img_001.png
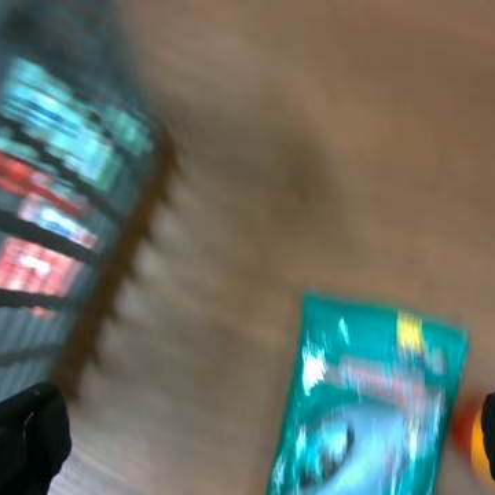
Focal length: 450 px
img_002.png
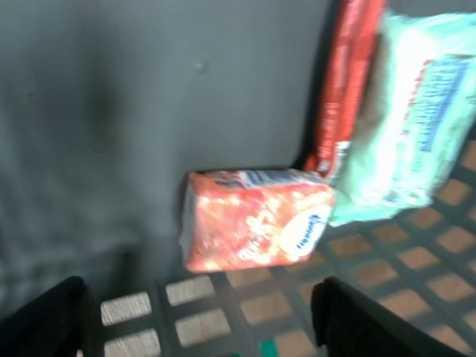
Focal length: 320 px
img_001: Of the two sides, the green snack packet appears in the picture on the right.
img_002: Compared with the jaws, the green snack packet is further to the right in the image.
